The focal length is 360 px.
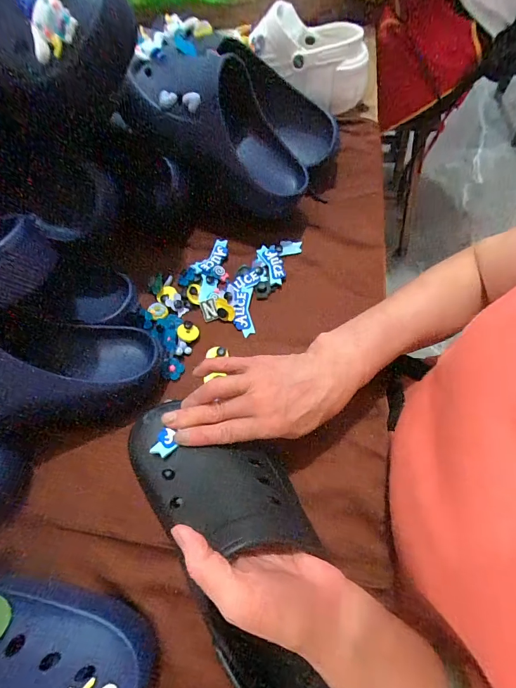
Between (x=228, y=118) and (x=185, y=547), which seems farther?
(x=228, y=118)

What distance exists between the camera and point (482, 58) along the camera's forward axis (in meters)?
0.751

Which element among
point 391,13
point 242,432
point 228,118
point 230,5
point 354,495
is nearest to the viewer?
point 242,432

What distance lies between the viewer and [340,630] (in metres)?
0.218

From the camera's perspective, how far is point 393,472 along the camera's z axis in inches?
12.13

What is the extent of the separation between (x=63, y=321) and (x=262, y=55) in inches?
17.89

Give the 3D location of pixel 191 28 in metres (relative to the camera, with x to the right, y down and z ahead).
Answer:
(-0.086, -0.409, 0.469)

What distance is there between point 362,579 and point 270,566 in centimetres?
11.2

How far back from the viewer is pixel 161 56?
390 millimetres

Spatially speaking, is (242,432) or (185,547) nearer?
(185,547)

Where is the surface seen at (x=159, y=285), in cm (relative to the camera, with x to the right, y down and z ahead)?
(-12.0, -7.1, 44.0)

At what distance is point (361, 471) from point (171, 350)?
23.0 centimetres

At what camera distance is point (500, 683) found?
7.19 inches

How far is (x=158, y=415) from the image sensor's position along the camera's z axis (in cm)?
32.5

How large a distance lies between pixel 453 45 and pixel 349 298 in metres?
0.579

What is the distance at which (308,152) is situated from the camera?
1.560 ft

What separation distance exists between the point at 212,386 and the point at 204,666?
0.735 ft

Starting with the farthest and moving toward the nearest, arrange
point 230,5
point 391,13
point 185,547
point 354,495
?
point 391,13, point 230,5, point 354,495, point 185,547

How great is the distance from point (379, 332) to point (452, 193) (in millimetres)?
1267

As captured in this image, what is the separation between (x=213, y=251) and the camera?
0.459 metres

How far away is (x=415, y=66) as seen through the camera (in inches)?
26.00

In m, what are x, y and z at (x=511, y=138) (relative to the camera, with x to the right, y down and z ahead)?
(1.086, -0.882, 1.556)

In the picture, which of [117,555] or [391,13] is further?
[391,13]
